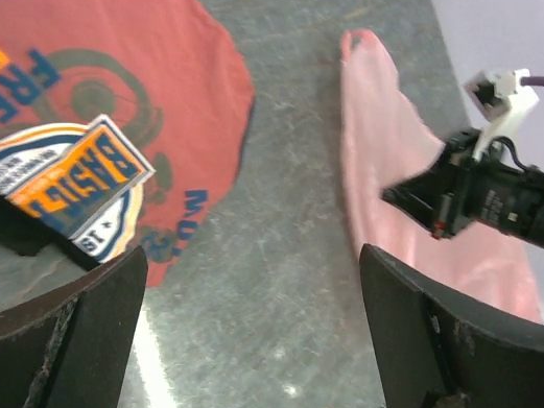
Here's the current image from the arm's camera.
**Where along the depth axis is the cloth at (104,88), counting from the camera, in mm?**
316

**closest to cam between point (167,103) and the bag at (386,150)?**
point (167,103)

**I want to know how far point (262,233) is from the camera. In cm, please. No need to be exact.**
46

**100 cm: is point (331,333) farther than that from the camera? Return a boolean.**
False

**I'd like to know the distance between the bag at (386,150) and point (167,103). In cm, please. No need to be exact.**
35

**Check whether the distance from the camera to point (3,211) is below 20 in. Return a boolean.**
True

